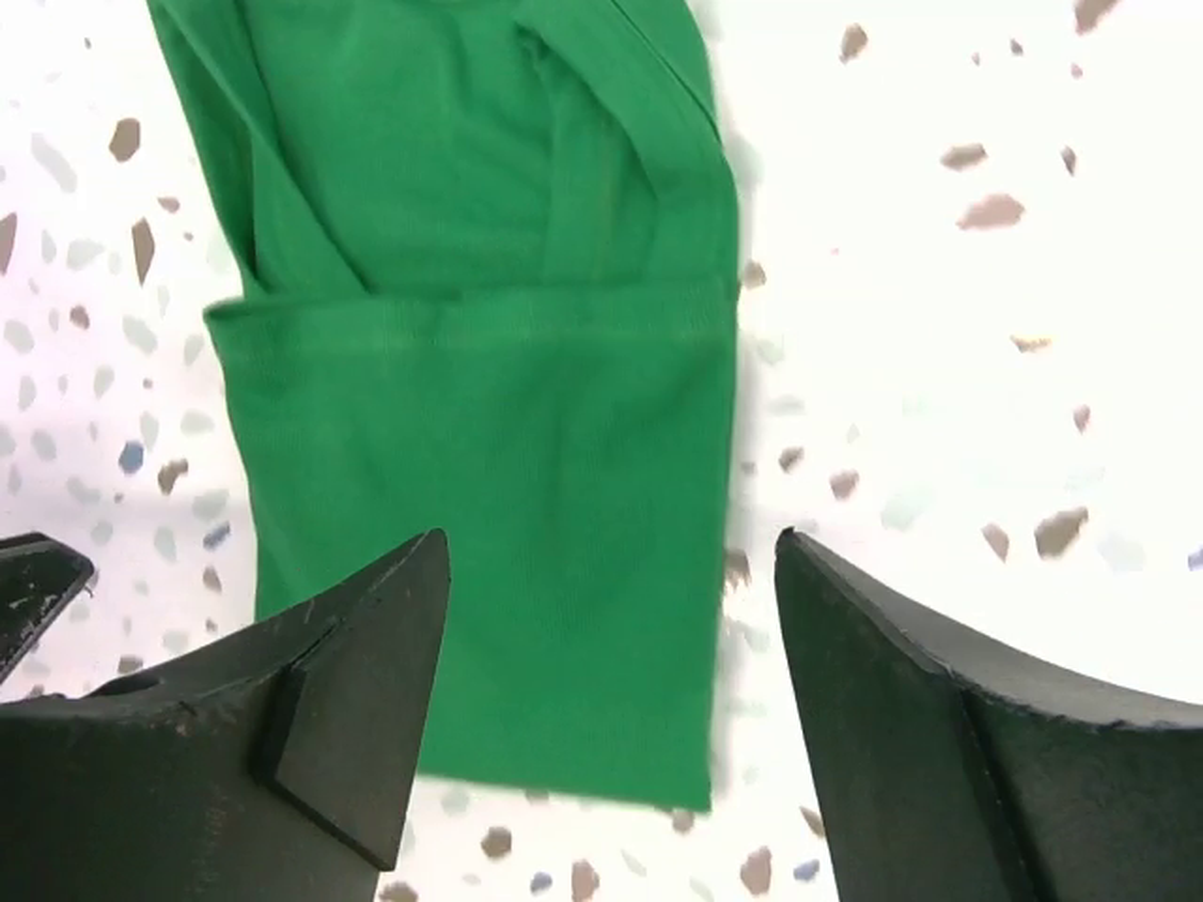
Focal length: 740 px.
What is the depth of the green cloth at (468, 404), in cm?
29.1
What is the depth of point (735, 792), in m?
0.284
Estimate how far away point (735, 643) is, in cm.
27.7
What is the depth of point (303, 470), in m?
0.299
